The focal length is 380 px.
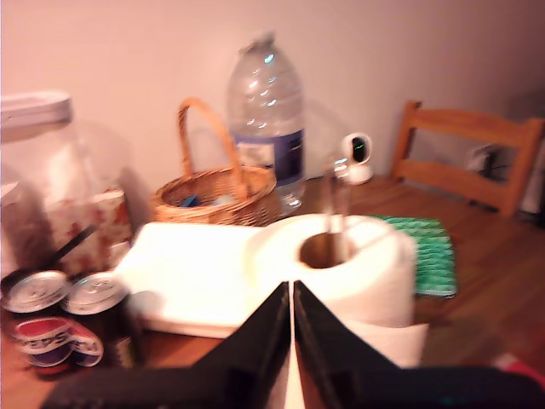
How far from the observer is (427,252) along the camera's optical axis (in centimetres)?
58.4

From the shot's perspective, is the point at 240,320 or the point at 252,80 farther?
the point at 252,80

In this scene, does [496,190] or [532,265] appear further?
[496,190]

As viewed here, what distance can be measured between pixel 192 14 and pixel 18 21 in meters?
0.267

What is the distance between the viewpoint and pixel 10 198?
1.785 feet

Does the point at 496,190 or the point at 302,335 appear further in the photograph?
the point at 496,190

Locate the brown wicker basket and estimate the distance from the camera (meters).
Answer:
(217,194), 0.741 meters

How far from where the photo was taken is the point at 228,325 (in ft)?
1.438

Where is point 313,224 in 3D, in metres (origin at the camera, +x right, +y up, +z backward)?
(0.026, -0.011, -0.282)

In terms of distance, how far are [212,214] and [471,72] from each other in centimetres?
100.1

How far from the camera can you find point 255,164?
72.9cm

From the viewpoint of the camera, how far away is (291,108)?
70.9 centimetres

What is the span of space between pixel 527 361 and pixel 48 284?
1.769 feet

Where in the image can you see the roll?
(344, 267)

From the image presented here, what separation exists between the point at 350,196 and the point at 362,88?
0.287 meters

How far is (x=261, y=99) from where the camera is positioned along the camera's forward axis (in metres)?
0.692

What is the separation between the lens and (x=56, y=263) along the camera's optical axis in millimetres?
549

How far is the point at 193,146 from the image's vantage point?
779 mm

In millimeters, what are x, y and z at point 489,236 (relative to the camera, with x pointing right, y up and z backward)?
(375, -48, -689)
